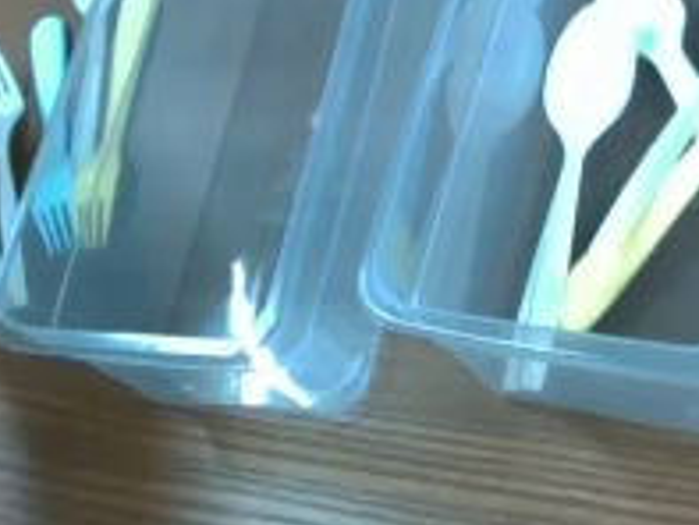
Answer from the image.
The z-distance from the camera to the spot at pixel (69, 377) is 21.4 in.
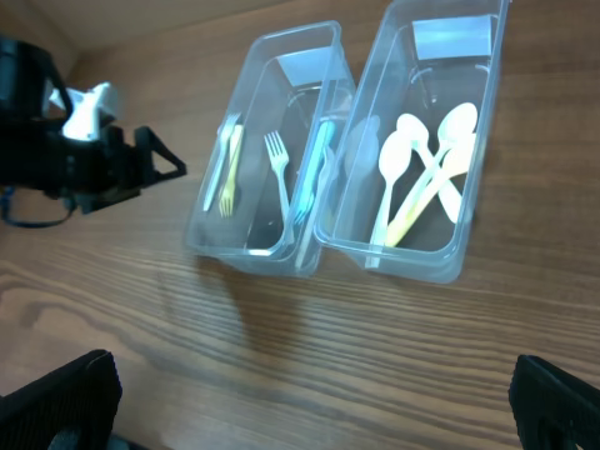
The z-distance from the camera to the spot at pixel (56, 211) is 30.0 in.
